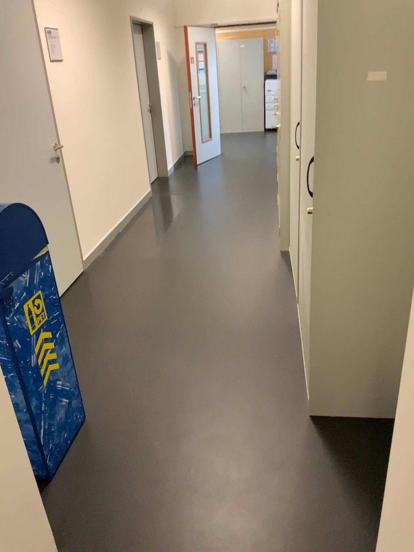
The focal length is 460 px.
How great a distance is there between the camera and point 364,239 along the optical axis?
1715 mm

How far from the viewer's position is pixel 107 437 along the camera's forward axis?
80.5 inches

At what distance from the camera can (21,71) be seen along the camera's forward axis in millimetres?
2799

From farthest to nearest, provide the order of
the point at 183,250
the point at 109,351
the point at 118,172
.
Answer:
the point at 118,172
the point at 183,250
the point at 109,351

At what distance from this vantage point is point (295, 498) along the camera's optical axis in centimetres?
170

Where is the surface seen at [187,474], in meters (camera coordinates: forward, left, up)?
(1.83, 0.07, -0.82)

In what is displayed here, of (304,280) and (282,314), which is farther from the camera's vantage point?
(282,314)

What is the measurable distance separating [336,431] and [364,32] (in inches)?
61.5

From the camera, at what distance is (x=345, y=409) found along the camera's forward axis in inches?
81.2

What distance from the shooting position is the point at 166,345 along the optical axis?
8.85 ft

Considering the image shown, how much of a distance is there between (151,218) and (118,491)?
11.6 feet

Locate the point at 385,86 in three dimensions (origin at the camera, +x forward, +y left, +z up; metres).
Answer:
(1.50, -0.59, 0.60)

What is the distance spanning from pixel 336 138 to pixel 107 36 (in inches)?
143

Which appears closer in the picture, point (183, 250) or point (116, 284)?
point (116, 284)

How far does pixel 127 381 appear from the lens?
2.40 metres

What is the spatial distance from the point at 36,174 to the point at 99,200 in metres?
1.13

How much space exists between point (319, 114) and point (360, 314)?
805 millimetres

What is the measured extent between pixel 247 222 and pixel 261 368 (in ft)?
8.03

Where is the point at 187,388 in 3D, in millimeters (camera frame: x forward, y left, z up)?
(2326, 94, -601)

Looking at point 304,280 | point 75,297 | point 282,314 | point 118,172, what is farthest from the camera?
point 118,172

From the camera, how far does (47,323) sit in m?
1.82

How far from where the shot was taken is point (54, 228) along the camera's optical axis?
129 inches

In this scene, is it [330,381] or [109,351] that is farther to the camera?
[109,351]
